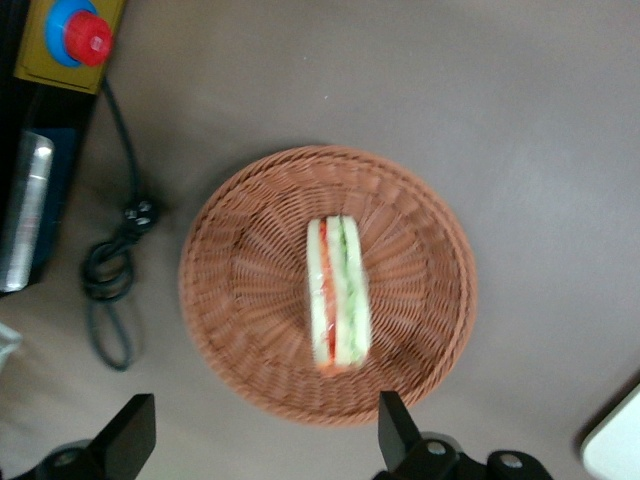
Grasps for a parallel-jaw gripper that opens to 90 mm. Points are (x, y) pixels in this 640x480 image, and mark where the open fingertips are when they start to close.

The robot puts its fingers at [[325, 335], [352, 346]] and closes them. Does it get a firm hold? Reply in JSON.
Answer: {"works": false, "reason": "too_narrow"}

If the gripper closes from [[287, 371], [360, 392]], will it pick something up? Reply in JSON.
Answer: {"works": false, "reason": "misses"}

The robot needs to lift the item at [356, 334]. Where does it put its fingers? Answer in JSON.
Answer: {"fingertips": [[296, 338], [391, 334]]}

